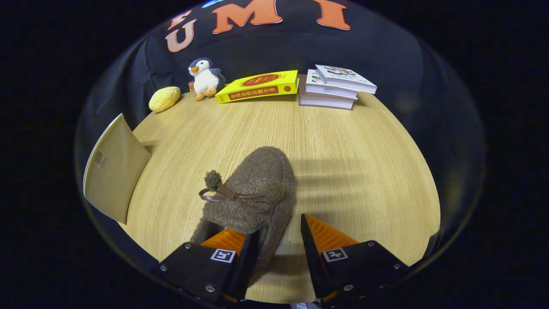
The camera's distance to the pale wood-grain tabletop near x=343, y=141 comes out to 25.8 cm.
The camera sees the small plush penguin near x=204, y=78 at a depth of 41.0 cm.
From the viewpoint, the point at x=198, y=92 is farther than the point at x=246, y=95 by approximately 6.7 cm.
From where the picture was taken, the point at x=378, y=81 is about 42.9 cm away.
